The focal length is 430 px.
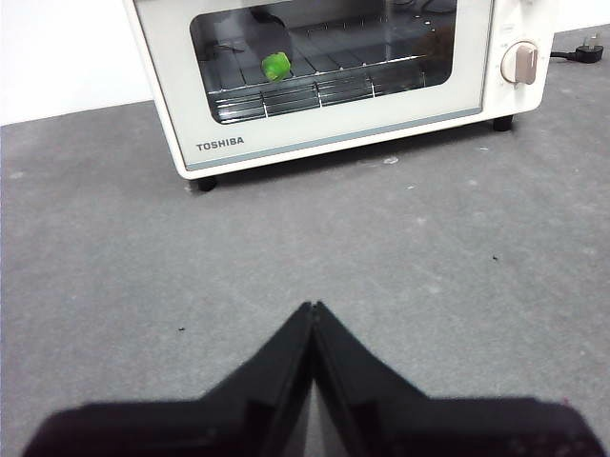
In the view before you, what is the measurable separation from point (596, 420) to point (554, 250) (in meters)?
0.129

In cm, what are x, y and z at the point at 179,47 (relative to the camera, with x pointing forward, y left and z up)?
(33.8, 10.3, 14.2)

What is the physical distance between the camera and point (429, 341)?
25.4 cm

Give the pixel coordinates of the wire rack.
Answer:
[315,88]

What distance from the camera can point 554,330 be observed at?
0.250 meters

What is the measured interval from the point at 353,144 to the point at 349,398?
1.164 ft

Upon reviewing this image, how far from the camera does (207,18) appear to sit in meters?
0.333

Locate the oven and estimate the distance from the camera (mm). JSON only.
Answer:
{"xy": [343, 77], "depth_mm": 387}

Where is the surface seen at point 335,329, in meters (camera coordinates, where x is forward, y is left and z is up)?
(0.109, -0.006, -0.026)

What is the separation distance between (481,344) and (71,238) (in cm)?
34.4

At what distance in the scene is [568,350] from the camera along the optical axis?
0.238 m

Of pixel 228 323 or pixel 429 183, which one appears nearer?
pixel 228 323

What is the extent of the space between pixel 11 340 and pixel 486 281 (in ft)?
1.048

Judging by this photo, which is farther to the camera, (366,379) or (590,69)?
(590,69)

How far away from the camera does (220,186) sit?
436 mm

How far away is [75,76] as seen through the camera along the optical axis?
665mm

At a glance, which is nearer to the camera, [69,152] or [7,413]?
[7,413]

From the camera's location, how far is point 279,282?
309 mm

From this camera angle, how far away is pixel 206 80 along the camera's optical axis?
0.358 metres
